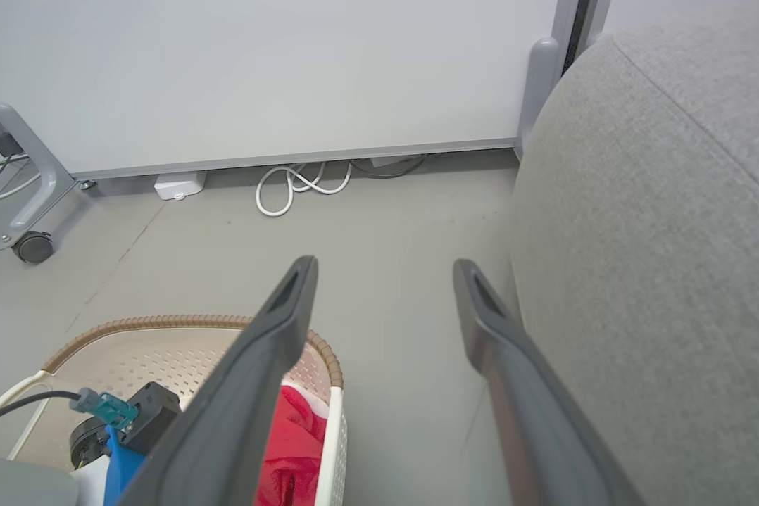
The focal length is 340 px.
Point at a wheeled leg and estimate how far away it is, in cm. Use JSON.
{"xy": [32, 247], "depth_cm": 62.9}
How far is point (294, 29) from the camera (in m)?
0.500
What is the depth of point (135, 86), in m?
0.567
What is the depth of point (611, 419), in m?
0.163
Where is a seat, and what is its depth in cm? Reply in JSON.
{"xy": [679, 247], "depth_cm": 14.0}
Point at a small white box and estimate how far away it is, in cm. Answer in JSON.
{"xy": [179, 184], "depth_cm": 72.7}
